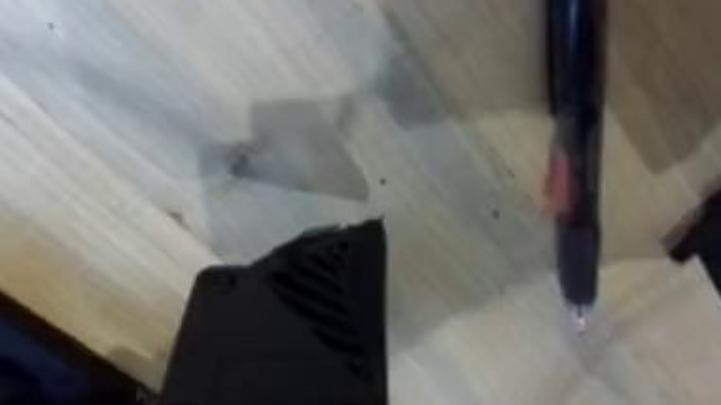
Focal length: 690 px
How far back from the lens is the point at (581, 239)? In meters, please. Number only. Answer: 0.223
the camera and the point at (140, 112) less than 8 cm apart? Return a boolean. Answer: False
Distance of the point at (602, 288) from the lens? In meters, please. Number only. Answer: 0.247
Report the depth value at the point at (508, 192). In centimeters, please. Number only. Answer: 21.9
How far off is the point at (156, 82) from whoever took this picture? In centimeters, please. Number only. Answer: 18.9
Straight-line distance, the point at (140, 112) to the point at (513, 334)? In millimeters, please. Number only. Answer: 152
